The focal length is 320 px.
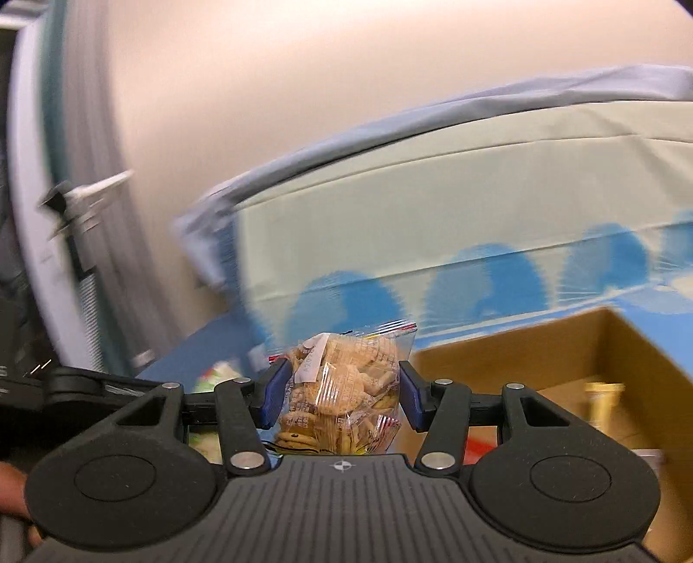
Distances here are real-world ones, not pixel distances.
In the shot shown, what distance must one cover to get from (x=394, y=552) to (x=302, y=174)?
726mm

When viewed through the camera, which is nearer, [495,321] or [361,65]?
[495,321]

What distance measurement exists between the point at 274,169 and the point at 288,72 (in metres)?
0.324

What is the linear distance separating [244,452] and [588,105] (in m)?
0.871

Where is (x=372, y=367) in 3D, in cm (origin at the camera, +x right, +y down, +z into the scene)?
(1.2, 3.3, 13.3)

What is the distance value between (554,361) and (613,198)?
45.0 centimetres

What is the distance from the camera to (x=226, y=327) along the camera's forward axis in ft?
2.238

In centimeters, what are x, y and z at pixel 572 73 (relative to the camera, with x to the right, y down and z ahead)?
(61.2, -57.9, 54.6)

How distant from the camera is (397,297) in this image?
64.4cm

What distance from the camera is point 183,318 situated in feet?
3.431

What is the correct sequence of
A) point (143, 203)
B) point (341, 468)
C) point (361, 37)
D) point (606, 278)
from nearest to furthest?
point (341, 468)
point (606, 278)
point (361, 37)
point (143, 203)

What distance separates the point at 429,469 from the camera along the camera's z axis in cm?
5.5

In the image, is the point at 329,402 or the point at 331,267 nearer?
the point at 329,402

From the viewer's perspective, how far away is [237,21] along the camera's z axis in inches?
27.27

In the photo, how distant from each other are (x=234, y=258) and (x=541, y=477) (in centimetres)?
73.9

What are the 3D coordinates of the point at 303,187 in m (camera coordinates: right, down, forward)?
(-0.088, -0.225, 0.678)

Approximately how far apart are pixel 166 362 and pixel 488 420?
584mm

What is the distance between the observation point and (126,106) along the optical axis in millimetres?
832

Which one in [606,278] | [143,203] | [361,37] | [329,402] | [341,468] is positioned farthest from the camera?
[143,203]

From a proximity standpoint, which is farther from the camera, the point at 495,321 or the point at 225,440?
the point at 495,321

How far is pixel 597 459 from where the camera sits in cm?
4.5

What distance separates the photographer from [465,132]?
1.917ft

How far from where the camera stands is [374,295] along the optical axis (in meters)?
0.655
